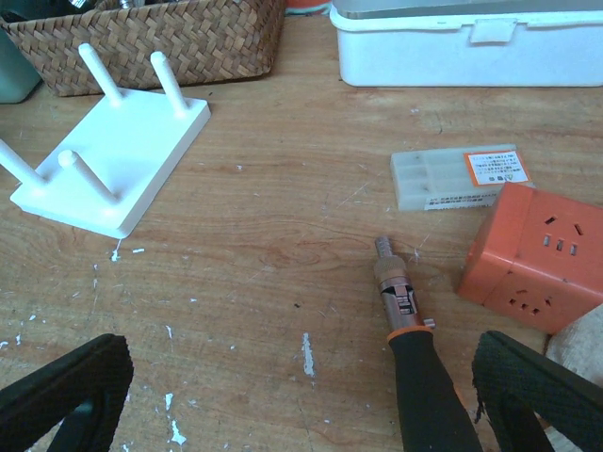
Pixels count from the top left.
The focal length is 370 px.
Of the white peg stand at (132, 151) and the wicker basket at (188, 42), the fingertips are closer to the white peg stand.
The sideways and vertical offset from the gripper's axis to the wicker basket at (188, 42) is 4.4 inches left and 2.8 inches up.
